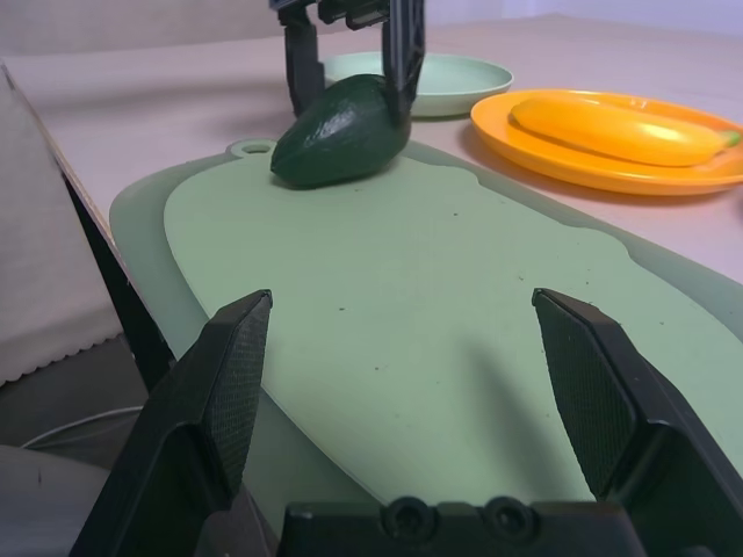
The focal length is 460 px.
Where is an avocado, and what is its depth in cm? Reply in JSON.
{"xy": [344, 138], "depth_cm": 26.4}
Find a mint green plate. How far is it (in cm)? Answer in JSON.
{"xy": [455, 81], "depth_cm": 46.4}
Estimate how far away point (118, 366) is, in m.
1.09
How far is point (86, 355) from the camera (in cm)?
111.2
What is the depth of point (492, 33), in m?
0.75
